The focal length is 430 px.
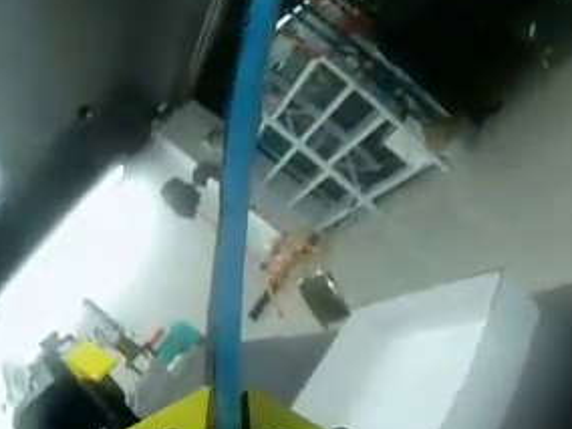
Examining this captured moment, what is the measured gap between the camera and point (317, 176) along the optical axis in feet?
15.66

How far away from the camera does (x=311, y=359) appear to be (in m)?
1.05

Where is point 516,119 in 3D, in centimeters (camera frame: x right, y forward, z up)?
(172.6, 277.8, 70.5)

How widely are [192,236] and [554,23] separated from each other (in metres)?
4.46

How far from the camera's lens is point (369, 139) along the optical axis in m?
4.21

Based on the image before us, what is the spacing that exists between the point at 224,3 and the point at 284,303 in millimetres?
3239

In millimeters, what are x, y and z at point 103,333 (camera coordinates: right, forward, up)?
(-727, 1554, -479)

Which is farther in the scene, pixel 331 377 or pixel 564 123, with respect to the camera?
pixel 564 123

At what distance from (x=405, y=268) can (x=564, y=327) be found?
2.45 metres

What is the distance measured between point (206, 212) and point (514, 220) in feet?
12.04

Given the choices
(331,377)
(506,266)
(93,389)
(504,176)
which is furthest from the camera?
(504,176)

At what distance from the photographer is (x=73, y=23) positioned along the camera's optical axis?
3.17m

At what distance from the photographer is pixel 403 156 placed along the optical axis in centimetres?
350.5

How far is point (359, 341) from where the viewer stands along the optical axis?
753mm

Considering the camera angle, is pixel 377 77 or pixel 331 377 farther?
pixel 377 77

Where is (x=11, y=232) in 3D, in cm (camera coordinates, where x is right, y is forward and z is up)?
(-312.5, 413.6, -18.4)

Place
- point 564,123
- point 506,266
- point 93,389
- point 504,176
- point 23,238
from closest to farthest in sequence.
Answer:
point 93,389 → point 506,266 → point 564,123 → point 504,176 → point 23,238

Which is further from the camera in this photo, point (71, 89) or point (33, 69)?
point (71, 89)

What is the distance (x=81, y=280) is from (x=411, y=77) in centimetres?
389.1

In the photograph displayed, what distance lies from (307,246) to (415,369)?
15.234 ft

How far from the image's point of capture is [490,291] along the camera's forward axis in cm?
51.4

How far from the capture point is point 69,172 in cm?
459.6

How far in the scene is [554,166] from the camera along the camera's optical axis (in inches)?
78.88
